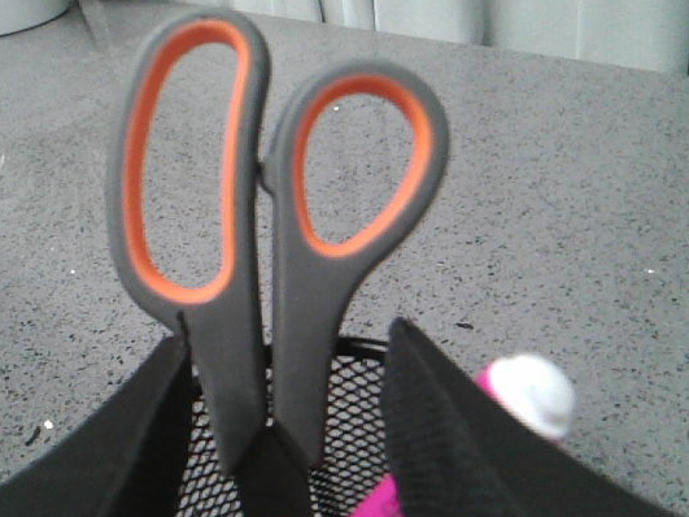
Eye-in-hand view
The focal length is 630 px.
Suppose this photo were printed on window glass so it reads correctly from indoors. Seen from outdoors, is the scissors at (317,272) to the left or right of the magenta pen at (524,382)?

right

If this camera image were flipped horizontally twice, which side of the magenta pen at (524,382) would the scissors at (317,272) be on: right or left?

left

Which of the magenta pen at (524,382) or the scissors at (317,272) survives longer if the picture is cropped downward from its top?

the magenta pen

